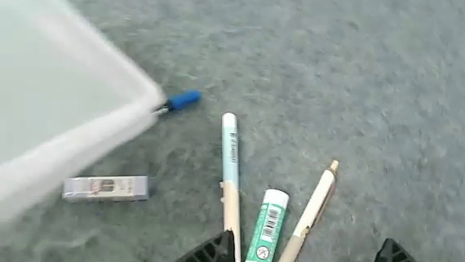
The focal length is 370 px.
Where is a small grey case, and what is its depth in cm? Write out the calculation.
Position in the image: (107, 187)
Opposite edges: (63, 188), (148, 188)
Apparent size = 148 - 63 = 85 px
True size ~ 6.6 cm
Distance from the camera = focal length * true size / apparent size = 370 * 6.6 / 85 = 28.7 cm
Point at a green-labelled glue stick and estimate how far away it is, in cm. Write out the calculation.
Position in the image: (265, 241)
Opposite edges: (253, 237), (276, 244)
Apparent size = sqrt((276 - 253)**2 + (244 - 237)**2) = 24 px
True size ~ 2.0 cm
Distance from the camera = focal length * true size / apparent size = 370 * 2.0 / 24 = 30.8 cm
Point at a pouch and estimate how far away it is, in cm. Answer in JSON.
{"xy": [57, 111], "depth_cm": 31.4}
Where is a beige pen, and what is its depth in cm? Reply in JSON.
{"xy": [309, 221], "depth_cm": 30.3}
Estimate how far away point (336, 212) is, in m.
0.311
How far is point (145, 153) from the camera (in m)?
0.310
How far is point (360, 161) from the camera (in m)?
0.330
